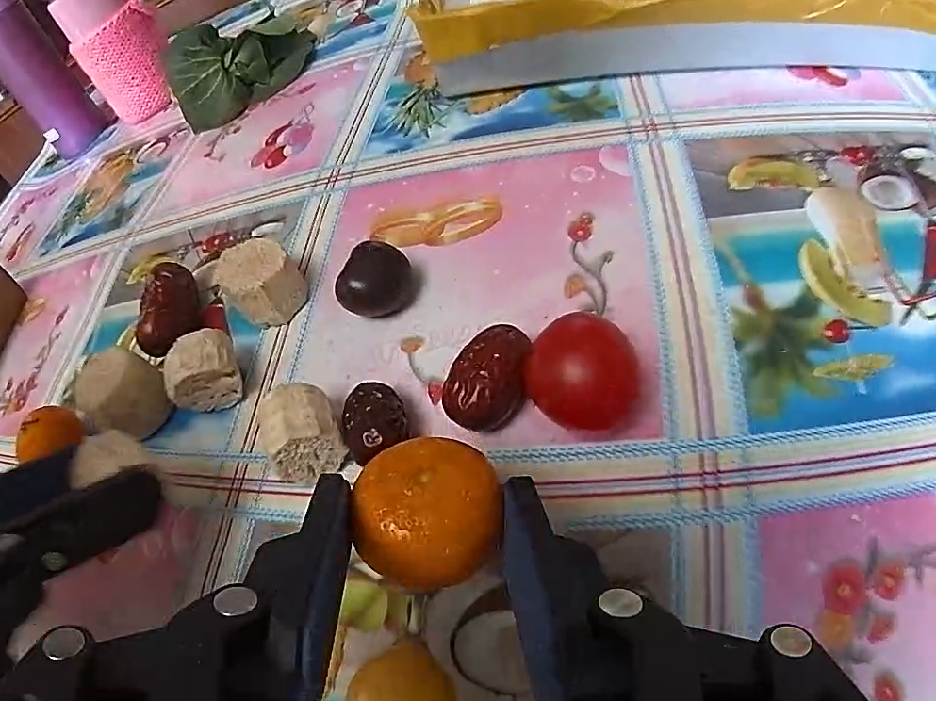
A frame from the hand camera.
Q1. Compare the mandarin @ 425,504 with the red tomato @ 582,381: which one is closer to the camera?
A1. the mandarin

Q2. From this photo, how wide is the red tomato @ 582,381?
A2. about 29 mm

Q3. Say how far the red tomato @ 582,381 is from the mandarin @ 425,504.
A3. about 53 mm

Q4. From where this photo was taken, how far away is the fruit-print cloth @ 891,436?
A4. about 116 mm

